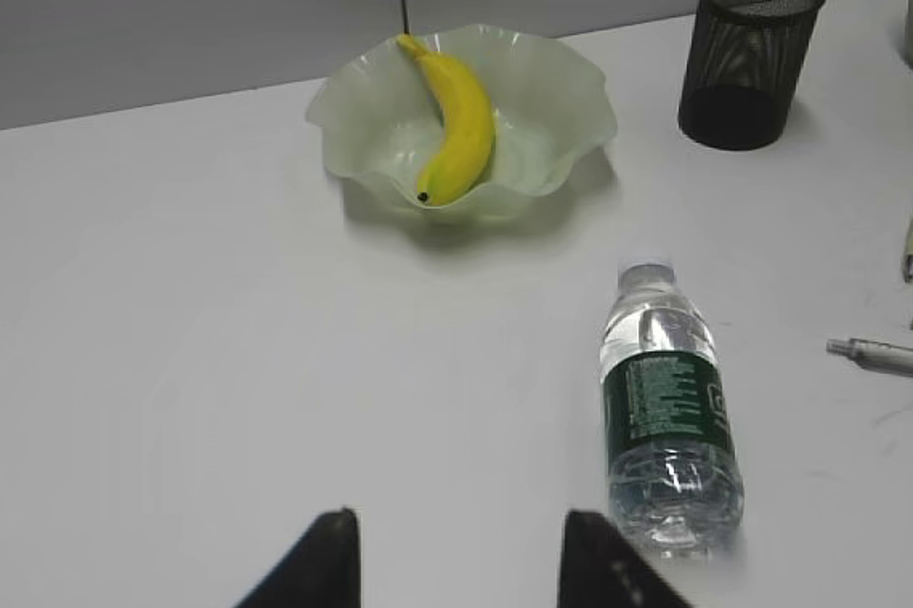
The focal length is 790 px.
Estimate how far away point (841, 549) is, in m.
0.373
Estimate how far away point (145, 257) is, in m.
0.545
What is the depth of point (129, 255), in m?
0.548
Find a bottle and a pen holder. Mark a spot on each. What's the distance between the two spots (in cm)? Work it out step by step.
Bottle: pixel (665, 409), depth ≈ 36.3 cm
Pen holder: pixel (745, 72), depth ≈ 54.0 cm
Gap across the image ≈ 24.0 cm
Depth gap = 54.0 - 36.3 = 17.7 cm
Total distance = √(gap across the image² + depth gap²) = √(24.0² + 17.7²) = 29.8 cm
